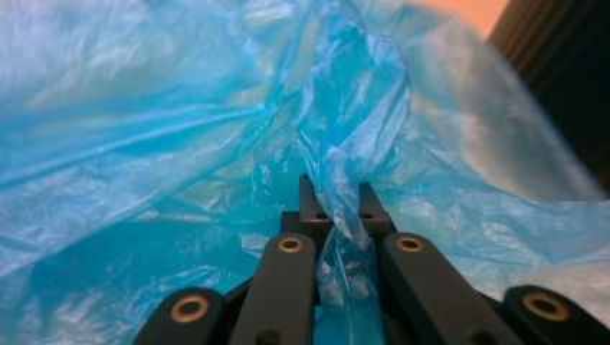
### What's the camera's distance to the spot at pixel (282,314)? A rough figure will do.
About 5 centimetres.

### Estimate the distance from the camera to the spot at pixel (439,263). A rough figure will do.
Roughly 6 centimetres from the viewpoint.

### I'm checking: the spot at pixel (409,259) further than 4 centimetres from the camera? Answer yes or no.
yes

### Tell me how far into the scene the spot at pixel (284,246) sits, measured from the camera. A rough figure will do.
I'd estimate 7 centimetres.

### Let me know the depth of the spot at pixel (282,265). A rough figure will do.
Close to 7 centimetres.

### distance from camera to the spot at pixel (425,312)? A rough figure will do.
It's 5 centimetres away.

